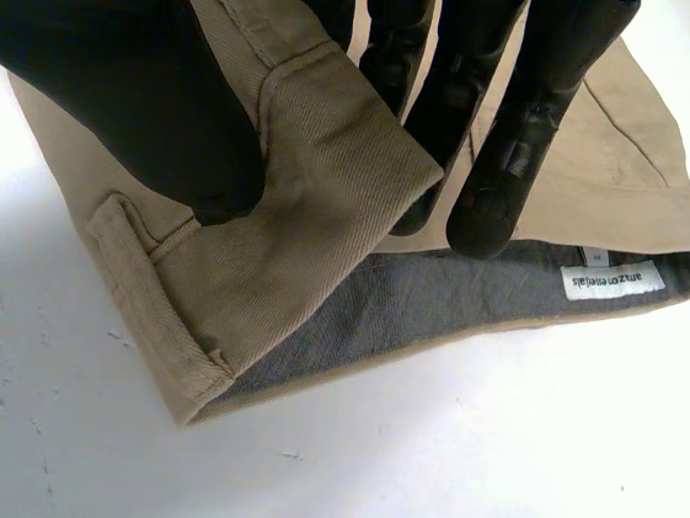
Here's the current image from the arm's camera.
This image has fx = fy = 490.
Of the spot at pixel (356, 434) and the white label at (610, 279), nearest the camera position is the spot at pixel (356, 434).
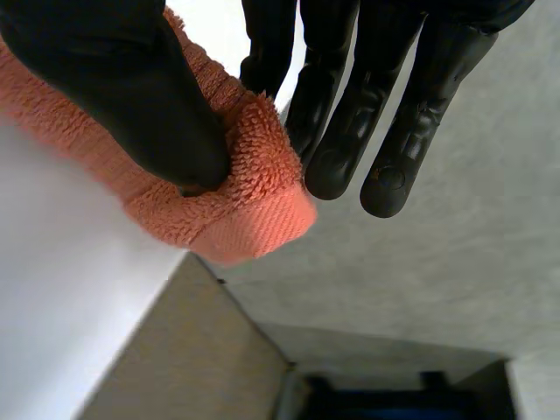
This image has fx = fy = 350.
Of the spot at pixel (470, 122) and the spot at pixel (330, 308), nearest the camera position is the spot at pixel (470, 122).
